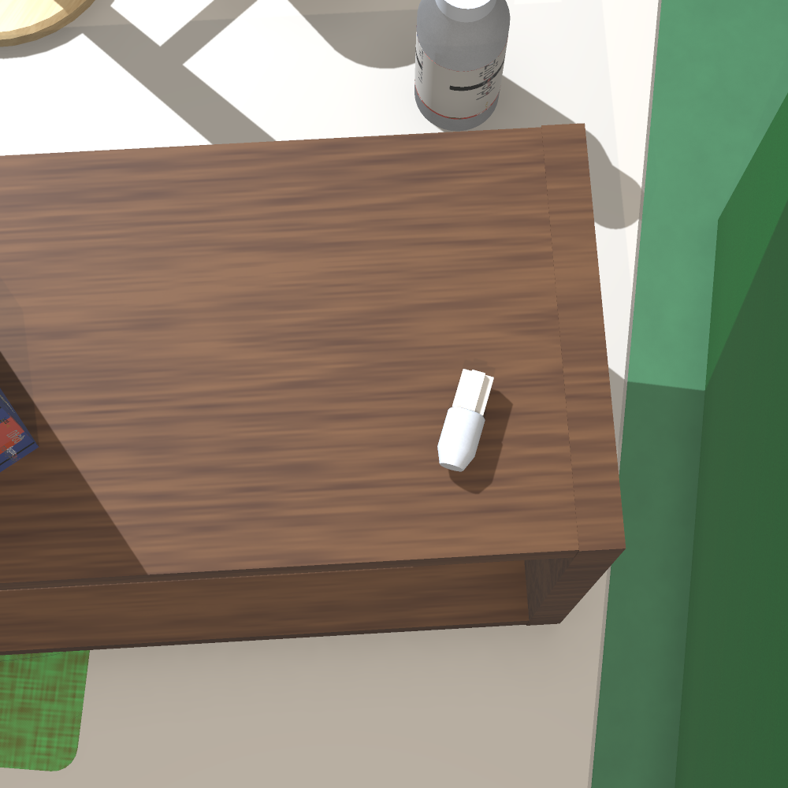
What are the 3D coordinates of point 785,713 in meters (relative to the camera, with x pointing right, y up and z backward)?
(0.281, -0.229, -1.139)

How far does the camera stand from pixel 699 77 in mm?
1745

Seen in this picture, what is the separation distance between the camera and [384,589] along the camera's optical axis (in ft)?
2.540

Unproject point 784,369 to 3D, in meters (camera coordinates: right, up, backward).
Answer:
(0.315, 0.020, -1.280)

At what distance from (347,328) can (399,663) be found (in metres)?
0.250

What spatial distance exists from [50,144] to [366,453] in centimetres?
36.2

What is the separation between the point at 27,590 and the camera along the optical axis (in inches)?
30.45

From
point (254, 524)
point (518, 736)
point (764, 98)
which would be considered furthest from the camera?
point (764, 98)

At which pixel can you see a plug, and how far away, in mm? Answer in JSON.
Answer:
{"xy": [464, 421], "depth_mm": 566}

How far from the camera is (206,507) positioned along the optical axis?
1.873ft

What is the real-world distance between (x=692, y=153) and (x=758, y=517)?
1.799 feet

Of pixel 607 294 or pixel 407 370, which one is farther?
pixel 607 294

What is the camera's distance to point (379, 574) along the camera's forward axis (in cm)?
77.6

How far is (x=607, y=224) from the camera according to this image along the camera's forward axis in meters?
0.841

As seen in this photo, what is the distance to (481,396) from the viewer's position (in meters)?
0.571

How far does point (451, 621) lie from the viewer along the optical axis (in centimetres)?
77.0

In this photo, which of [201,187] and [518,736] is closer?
[201,187]

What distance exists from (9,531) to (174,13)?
40.0 cm
